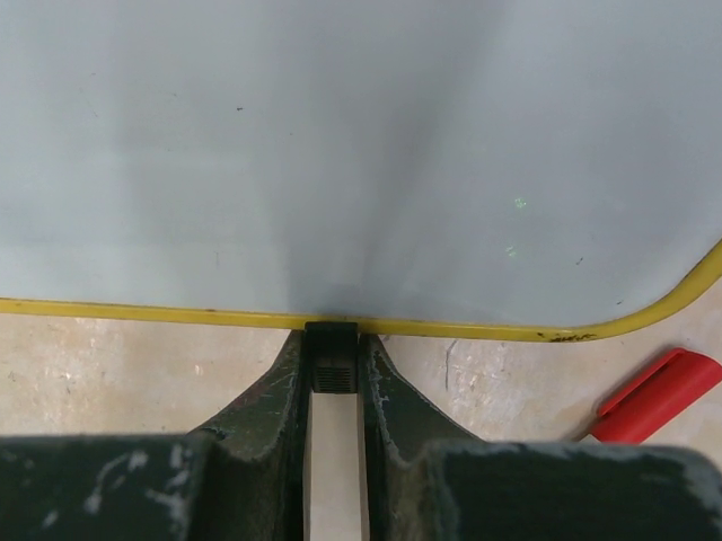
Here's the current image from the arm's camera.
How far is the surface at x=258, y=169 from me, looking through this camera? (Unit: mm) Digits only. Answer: 99
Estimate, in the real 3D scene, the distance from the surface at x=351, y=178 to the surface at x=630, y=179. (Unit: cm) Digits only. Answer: 5.8
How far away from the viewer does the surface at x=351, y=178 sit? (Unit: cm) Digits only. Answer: 10.0
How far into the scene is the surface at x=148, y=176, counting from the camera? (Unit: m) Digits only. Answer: 0.100
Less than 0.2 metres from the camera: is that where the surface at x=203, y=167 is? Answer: yes
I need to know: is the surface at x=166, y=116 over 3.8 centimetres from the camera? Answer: yes
